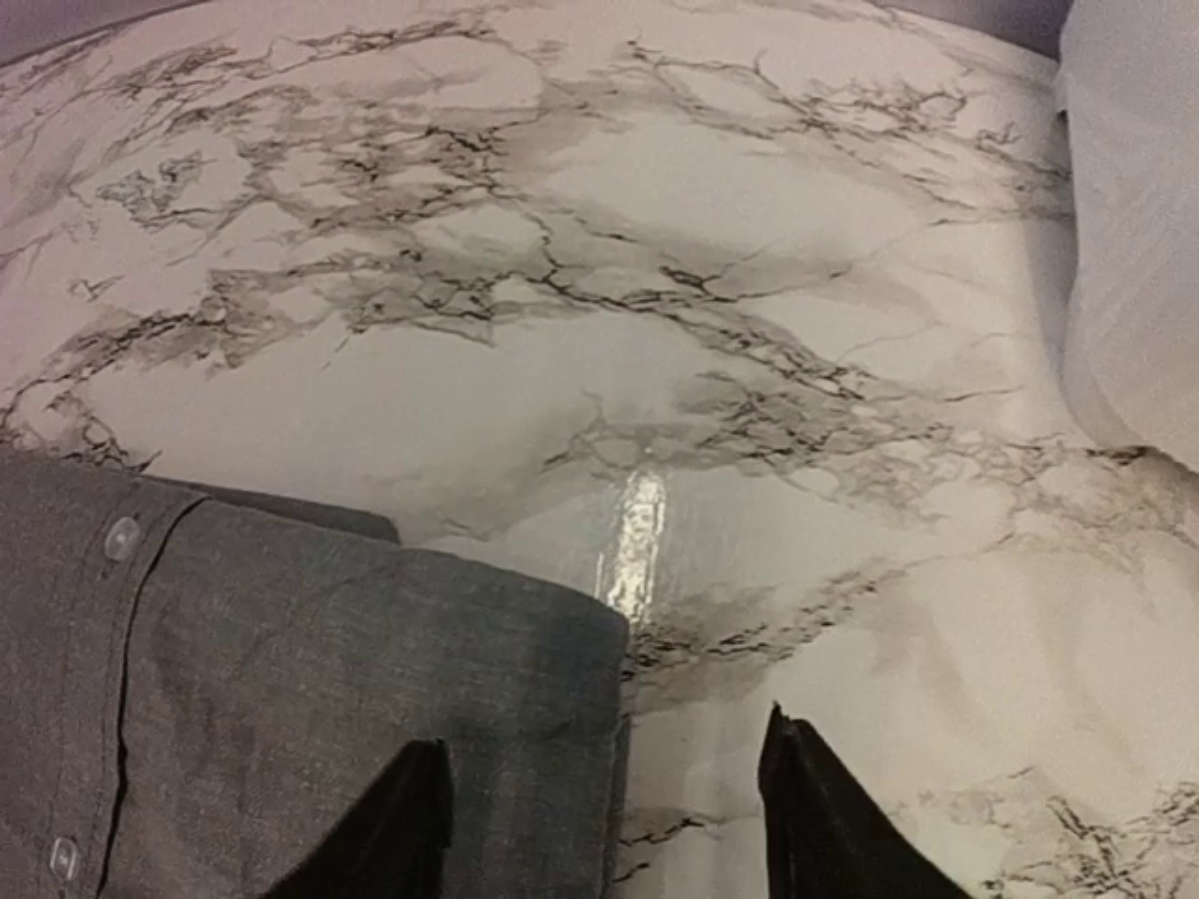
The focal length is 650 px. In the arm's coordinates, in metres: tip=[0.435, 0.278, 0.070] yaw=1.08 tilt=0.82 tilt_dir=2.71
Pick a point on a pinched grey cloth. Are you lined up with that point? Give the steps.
Pinched grey cloth: at (218, 669)
Where the gripper would land if it went straight down: (597, 754)
Offset right in the image ≈ -0.080 m
Offset up in the image ≈ 0.013 m
Image right, in the arm's axes = (cos(yaw), sin(yaw)) = (cos(1.08), sin(1.08)) = (0.471, 0.882)
Image up, in the arm's axes = (-sin(yaw), cos(yaw)) = (-0.882, 0.471)
Move = offset right × image right + offset up × image up = -0.080 × (0.471, 0.882) + 0.013 × (-0.882, 0.471) = (-0.049, -0.064) m
Goal = tip + move = (0.435, 0.278) + (-0.049, -0.064) = (0.386, 0.214) m
Distance to move = √((-0.049)² + (-0.064)²) = 0.081 m
Lined up (within 0.02 m)? 0.081 ≥ 0.02, so no
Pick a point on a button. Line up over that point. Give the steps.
Button: at (122, 538)
Where the gripper would land if it went straight down: (597, 754)
Offset right in the image ≈ -0.118 m
Offset up in the image ≈ 0.041 m
Image right, in the arm's axes = (cos(yaw), sin(yaw)) = (cos(1.08), sin(1.08)) = (0.471, 0.882)
Image up, in the arm's axes = (-sin(yaw), cos(yaw)) = (-0.882, 0.471)
Move = offset right × image right + offset up × image up = -0.118 × (0.471, 0.882) + 0.041 × (-0.882, 0.471) = (-0.092, -0.085) m
Goal = tip + move = (0.435, 0.278) + (-0.092, -0.085) = (0.343, 0.193) m
Distance to move = √((-0.092)² + (-0.085)²) = 0.125 m
Already lined up (within 0.02 m)? 0.125 ≥ 0.02, so no
